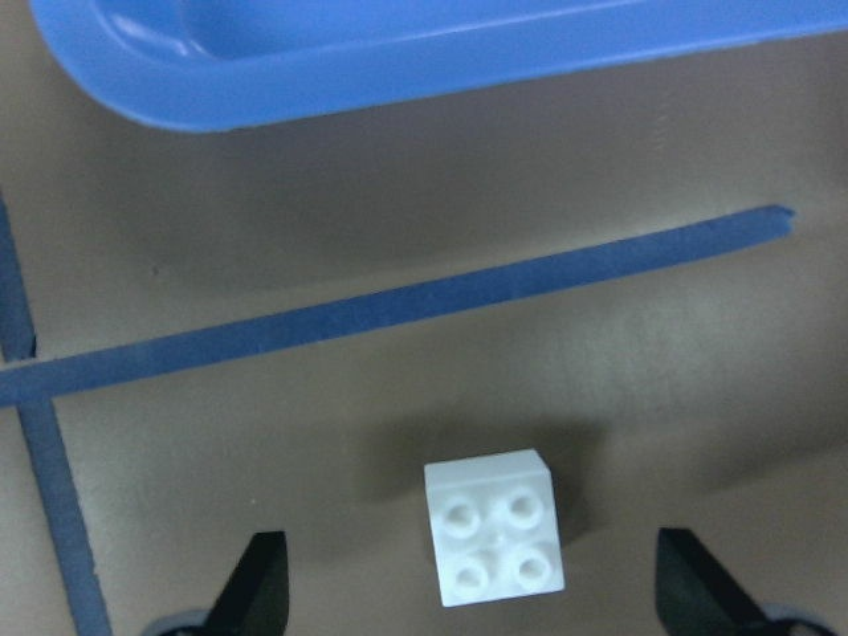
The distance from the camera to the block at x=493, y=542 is 15.6 centimetres.
